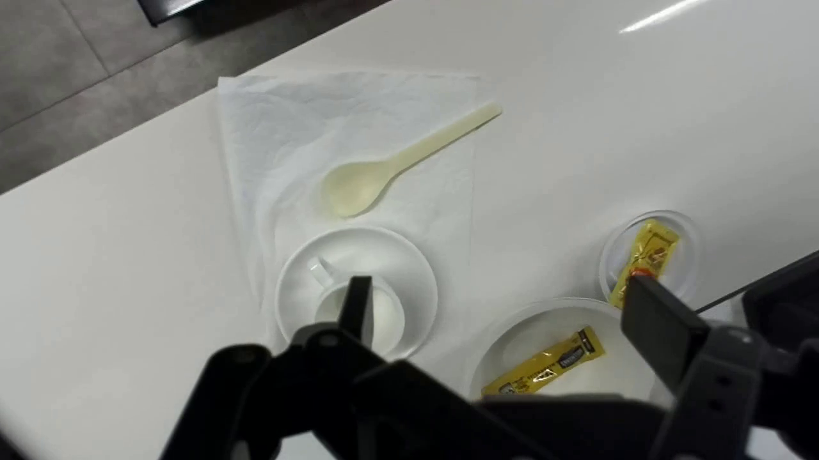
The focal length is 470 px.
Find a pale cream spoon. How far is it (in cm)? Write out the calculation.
Location: (391, 167)
Endpoints: (321, 204), (498, 115)
Size in pixels = sqrt((498 - 321)^2 + (204 - 115)^2) = 198 px
True size: about 14.6 cm
Depth = focal length * true size / size in pixels = 470 * 14.6 / 198 = 34.7 cm
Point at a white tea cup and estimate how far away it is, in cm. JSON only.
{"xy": [388, 322], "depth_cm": 36.6}
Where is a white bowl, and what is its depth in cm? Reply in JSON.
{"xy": [511, 345], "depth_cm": 40.0}
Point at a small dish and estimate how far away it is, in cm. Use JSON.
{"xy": [690, 249], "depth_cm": 39.5}
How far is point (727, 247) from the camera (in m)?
0.407
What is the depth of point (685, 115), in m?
0.367
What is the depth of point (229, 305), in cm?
36.3
